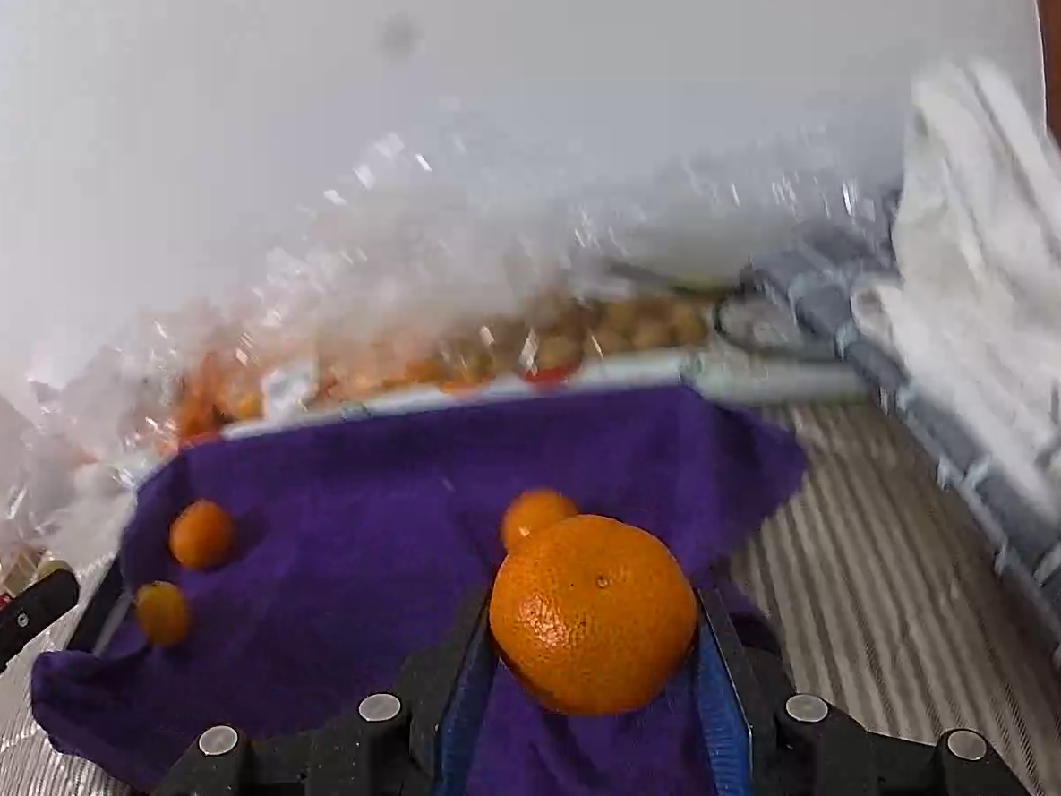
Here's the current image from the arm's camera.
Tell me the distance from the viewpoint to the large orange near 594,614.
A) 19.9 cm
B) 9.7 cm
B
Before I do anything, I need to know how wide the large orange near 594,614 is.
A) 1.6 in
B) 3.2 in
A
